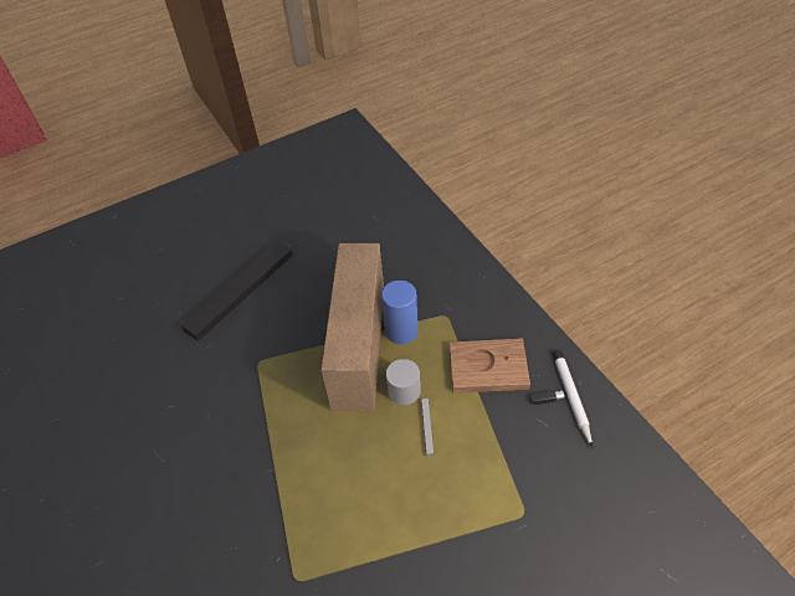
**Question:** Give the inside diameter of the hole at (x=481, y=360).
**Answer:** 3.6 centimetres

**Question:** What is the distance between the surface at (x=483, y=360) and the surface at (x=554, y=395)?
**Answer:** 10.3 centimetres

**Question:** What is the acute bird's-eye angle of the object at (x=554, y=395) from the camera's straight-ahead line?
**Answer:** 85°

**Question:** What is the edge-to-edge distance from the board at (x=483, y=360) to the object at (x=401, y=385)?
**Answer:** 4.2 centimetres

